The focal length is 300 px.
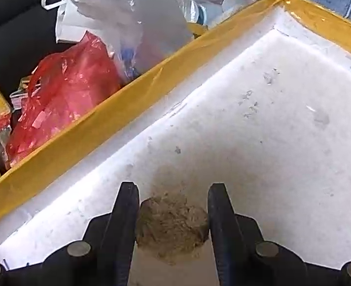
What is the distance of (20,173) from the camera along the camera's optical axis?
4.84 inches

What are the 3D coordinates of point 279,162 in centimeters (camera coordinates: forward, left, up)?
(18.0, -6.4, -1.3)

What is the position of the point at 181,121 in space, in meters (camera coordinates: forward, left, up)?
(0.193, -0.004, 0.013)

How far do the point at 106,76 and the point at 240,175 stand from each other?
378 millimetres

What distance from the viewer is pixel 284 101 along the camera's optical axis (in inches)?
8.20

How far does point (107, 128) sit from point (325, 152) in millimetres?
138

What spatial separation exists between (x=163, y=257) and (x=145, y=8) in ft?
1.449

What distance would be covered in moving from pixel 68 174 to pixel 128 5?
14.54 inches

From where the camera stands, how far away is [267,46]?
242 millimetres

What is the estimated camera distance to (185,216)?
0.356 feet

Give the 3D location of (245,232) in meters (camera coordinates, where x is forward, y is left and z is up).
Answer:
(0.089, -0.021, -0.027)

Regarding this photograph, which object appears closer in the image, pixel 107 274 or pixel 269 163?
pixel 107 274

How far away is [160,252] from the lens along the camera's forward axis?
107 millimetres

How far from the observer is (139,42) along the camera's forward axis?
48.5cm

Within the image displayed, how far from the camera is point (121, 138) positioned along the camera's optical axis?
17.0cm

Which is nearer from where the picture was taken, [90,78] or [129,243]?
[129,243]

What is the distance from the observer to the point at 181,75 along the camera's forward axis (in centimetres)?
18.3

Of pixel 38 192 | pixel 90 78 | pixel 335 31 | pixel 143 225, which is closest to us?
pixel 143 225

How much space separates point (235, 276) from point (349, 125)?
174 mm

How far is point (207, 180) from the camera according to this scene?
171mm

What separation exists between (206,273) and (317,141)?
0.371ft

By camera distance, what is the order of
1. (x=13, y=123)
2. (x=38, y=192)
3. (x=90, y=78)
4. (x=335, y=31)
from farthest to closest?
(x=13, y=123) > (x=90, y=78) > (x=335, y=31) > (x=38, y=192)

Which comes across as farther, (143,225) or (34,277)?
(143,225)
